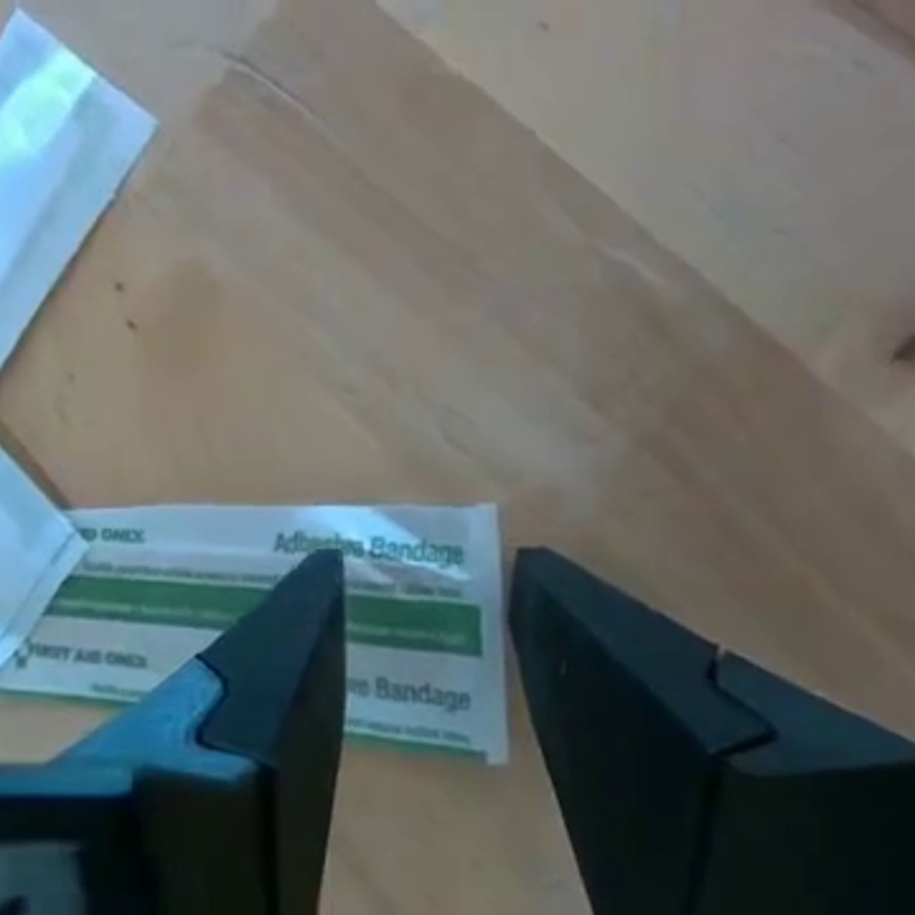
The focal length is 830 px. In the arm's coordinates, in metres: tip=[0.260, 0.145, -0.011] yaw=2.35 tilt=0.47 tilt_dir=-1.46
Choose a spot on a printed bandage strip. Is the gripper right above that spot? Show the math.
Printed bandage strip: at (413, 621)
Going straight down, the gripper lands at: (457, 586)
Offset right in the image ≈ -0.006 m
Offset up in the image ≈ -0.005 m
Image right, in the arm's axes = (cos(yaw), sin(yaw)) = (cos(2.35), sin(2.35)) = (-0.703, 0.711)
Image up, in the arm's axes = (-sin(yaw), cos(yaw)) = (-0.711, -0.703)
Move = offset right × image right + offset up × image up = -0.006 × (-0.703, 0.711) + (-0.005) × (-0.711, -0.703) = (0.008, -0.001) m
Goal = tip + move = (0.260, 0.145) + (0.008, -0.001) = (0.268, 0.144) m
Length of the move = √(0.008² + (-0.001)²) = 0.008 m
Lined up (within 0.02 m)? 0.008 < 0.02, so yes
